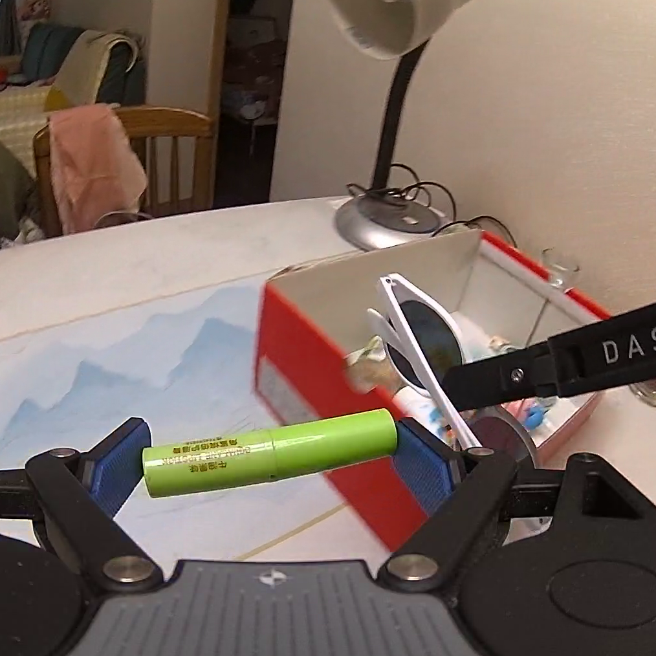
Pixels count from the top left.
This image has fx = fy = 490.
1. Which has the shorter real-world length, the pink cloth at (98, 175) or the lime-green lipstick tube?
the lime-green lipstick tube
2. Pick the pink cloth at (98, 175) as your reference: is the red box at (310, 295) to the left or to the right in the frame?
right
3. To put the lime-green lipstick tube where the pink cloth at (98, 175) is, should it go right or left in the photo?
left
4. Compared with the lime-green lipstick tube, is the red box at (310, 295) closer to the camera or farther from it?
farther
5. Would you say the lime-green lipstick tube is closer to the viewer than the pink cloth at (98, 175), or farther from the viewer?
closer
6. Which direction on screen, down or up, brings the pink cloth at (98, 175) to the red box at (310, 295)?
down
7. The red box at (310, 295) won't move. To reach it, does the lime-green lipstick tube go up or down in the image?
up
